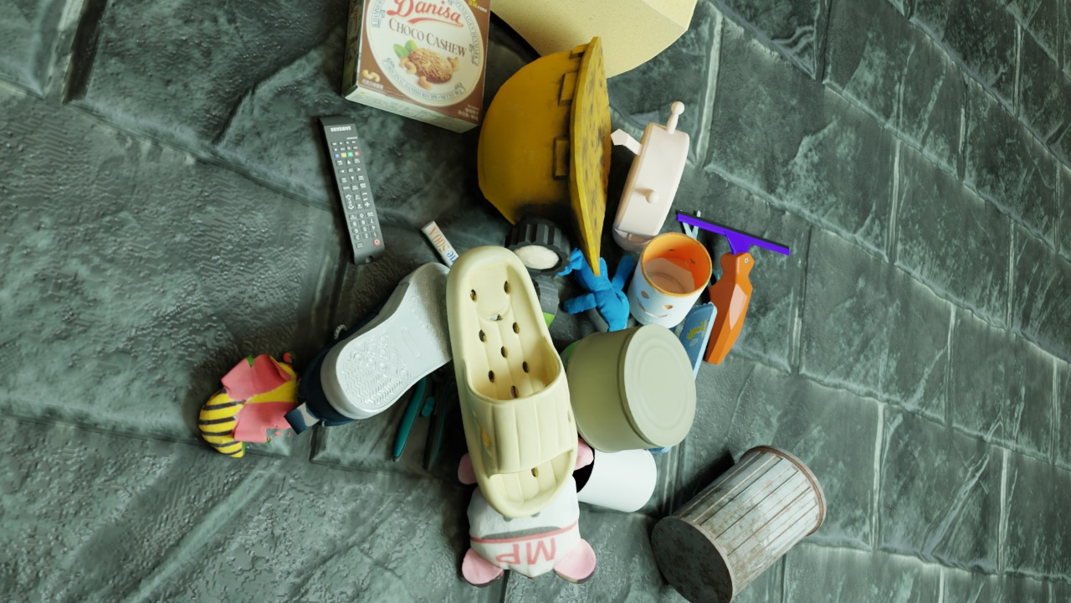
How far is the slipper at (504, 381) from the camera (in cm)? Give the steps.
Edge pixels: (482, 245), (535, 513)
Actual size parallel to the image plane ≈ 25.3 cm
Size in the image = √((535 - 482)² + (513 - 245)²) = 273 px
Focal length ≈ 770 px
Depth = focal length × actual size / size in the image = 770 × 25.3 / 273 = 71.4 cm
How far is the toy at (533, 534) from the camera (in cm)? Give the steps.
Edge pixels: (579, 440), (579, 582)
Actual size parallel to the image plane ≈ 14.8 cm
Size in the image = 582 - 440 = 142 px
Depth = focal length × actual size / size in the image = 770 × 14.8 / 142 = 80.3 cm
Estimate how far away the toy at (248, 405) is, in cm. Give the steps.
Edge pixels: (241, 360), (241, 457)
Actual size parallel to the image plane ≈ 8.4 cm
Size in the image = 457 - 360 = 97 px
Depth = focal length × actual size / size in the image = 770 × 8.4 / 97 = 66.7 cm
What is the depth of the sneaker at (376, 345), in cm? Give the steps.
Edge pixels: (285, 415), (449, 269)
Actual size parallel to the image plane ≈ 20.5 cm
Size in the image = √((449 - 285)² + (415 - 269)²) = 220 px
Depth = focal length × actual size / size in the image = 770 × 20.5 / 220 = 71.8 cm
